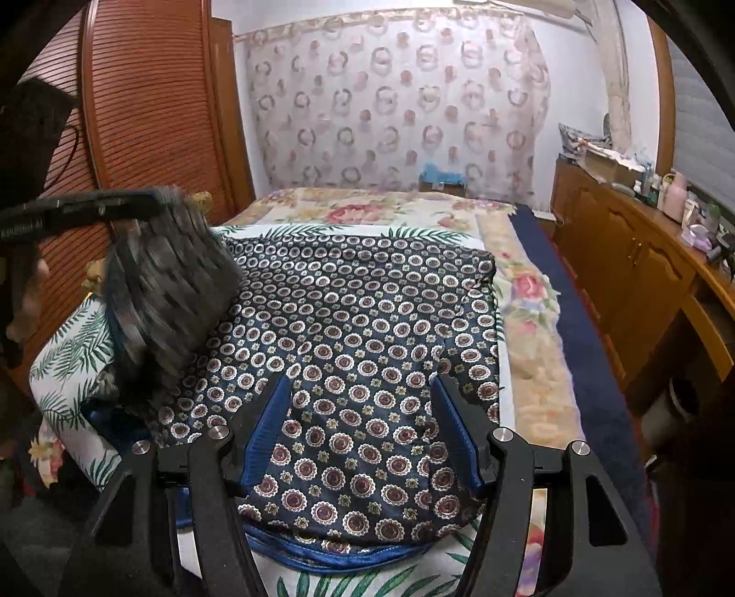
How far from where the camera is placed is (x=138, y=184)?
0.78 m

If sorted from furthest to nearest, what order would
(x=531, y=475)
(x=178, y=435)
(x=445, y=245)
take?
(x=445, y=245)
(x=178, y=435)
(x=531, y=475)

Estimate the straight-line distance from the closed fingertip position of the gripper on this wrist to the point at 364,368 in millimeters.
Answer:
89

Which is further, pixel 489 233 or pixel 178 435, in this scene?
pixel 489 233

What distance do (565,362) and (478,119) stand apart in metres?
1.84

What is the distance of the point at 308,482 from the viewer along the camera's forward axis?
14.8 cm

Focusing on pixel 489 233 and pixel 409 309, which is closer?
pixel 409 309

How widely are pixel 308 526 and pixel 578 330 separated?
29.51 inches

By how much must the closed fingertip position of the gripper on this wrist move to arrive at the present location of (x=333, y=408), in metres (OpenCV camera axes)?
(-0.021, 0.037, 0.063)

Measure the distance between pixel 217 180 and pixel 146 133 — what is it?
50.6 cm

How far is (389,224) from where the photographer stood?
44.53 inches

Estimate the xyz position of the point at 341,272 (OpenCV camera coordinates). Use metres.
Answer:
(-0.023, -0.038, 0.315)

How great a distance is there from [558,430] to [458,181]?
182.4cm

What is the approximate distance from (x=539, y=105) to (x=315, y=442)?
232.5 centimetres

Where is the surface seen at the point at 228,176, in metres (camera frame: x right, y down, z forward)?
(-0.710, -0.695, 1.283)

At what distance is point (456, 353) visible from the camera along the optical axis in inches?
8.17

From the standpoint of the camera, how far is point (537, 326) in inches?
23.50

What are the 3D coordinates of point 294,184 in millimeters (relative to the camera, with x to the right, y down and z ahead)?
(-551, -1000, 2136)

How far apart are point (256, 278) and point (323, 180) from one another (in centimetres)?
201.6

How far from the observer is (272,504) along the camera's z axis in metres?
0.14

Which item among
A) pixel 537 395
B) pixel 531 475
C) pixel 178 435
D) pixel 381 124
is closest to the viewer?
pixel 531 475

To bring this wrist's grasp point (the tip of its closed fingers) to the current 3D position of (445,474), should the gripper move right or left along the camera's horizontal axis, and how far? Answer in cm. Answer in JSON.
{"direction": "right", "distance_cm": 4.9}

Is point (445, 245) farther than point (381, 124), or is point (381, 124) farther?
point (381, 124)

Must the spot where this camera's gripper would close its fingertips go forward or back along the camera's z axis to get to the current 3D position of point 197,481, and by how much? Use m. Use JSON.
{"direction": "back", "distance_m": 0.078}

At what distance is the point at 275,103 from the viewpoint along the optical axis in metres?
1.71

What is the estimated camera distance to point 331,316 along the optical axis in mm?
264

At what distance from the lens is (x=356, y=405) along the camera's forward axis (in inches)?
7.56
